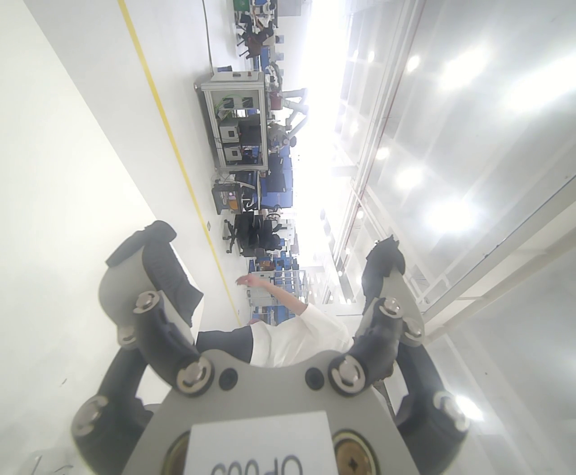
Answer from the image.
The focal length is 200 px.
Give me the difference in range between the point at (169, 47) and the point at (96, 254), the first being farther. Answer: 163cm
Find the real distance, not the image one, between the point at (299, 280) and the point at (465, 469). Answer: 481cm
Is the distance from the camera to the point at (240, 87) smaller than the distance from the camera to the point at (299, 280)? Answer yes or no. Answer: Yes
What is the distance between the camera and the point at (423, 193)? Answer: 457cm
Estimate the distance between the camera and the point at (511, 174). Answer: 304cm
Need depth of the point at (465, 469) from the camera. Answer: 346cm
